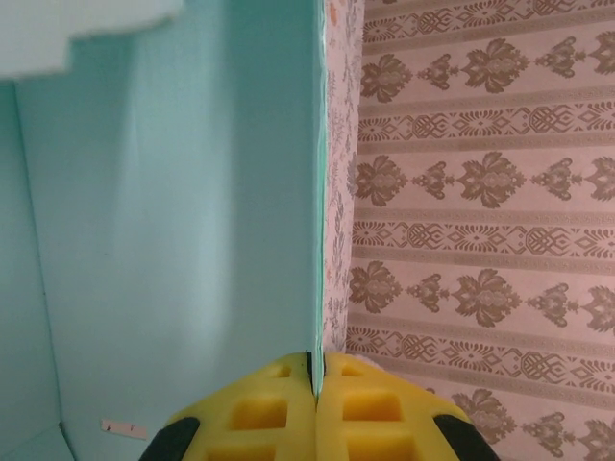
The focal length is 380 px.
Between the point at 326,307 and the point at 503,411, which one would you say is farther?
the point at 503,411

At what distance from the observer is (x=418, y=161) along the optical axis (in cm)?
48.6

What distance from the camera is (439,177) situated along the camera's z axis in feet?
1.556

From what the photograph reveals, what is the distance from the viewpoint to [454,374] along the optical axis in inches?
17.79

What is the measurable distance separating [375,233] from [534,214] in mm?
188

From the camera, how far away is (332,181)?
398 millimetres

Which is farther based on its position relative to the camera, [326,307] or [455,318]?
[455,318]

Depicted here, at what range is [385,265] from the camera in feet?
1.616

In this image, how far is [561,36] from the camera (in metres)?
0.432

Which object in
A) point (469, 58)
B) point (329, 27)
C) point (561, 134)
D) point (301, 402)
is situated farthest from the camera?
point (469, 58)

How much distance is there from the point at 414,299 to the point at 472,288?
0.229ft

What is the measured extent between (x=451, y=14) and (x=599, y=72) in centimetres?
18.7

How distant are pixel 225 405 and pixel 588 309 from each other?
0.467m

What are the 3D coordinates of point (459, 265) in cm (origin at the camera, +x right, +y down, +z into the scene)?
(18.3, 4.3, 45.8)

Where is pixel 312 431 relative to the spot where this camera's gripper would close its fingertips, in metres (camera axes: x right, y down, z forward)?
(-0.001, -0.004, -0.034)

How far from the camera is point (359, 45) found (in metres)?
0.472

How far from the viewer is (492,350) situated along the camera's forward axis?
1.437 feet

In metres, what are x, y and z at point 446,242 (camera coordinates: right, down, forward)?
(0.169, 0.015, 0.466)

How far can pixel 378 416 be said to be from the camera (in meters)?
0.072

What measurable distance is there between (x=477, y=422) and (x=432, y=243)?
0.712 ft

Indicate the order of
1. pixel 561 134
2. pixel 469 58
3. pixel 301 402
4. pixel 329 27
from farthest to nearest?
pixel 469 58 > pixel 561 134 > pixel 329 27 > pixel 301 402

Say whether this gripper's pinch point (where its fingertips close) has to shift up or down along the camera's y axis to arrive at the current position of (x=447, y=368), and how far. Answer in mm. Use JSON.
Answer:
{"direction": "down", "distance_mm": 133}

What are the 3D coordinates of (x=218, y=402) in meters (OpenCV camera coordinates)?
(-0.017, 0.031, 0.068)

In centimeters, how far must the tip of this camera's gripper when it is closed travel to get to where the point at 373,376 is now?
2.1

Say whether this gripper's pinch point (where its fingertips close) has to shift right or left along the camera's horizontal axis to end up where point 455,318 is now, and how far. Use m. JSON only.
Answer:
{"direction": "right", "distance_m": 0.176}

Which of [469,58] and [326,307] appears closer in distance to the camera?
[326,307]

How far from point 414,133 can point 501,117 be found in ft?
0.338
